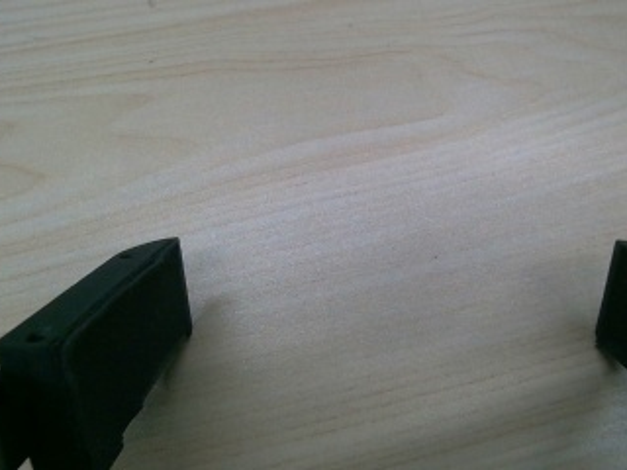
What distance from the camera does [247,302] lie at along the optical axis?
0.347 ft

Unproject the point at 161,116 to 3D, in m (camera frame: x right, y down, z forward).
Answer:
(-0.046, -0.036, 0.134)

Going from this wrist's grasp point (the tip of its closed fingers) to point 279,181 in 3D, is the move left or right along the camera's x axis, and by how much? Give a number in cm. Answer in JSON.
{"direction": "left", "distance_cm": 3.0}

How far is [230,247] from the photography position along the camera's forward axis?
4.44 inches

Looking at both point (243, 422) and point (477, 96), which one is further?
point (477, 96)

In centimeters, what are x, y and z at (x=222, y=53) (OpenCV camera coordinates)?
(-3.0, -6.0, 14.3)

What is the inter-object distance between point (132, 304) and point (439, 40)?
0.123 metres

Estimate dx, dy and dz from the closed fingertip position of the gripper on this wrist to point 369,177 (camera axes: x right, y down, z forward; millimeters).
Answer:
(-5, -24, 5)

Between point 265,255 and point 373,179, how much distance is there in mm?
36

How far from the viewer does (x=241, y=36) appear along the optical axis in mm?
146

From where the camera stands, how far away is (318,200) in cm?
11.6

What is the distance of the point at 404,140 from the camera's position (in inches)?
4.79

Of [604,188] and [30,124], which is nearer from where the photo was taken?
[604,188]

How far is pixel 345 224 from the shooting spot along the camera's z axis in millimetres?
112

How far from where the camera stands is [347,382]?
95 millimetres

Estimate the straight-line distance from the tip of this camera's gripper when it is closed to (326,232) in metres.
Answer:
0.019

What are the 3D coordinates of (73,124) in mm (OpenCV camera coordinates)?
(-72, -34, 136)

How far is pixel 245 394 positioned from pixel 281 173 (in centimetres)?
5.9

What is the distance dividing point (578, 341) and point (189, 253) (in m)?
0.098

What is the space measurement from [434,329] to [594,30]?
0.119 m

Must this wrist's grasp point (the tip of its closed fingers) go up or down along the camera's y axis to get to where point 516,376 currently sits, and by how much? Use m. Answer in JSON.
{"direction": "down", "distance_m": 0.024}

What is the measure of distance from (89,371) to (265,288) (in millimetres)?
48

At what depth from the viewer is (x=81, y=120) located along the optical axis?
0.446ft

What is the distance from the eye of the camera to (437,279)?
10.3 centimetres

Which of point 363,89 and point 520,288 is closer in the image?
point 520,288
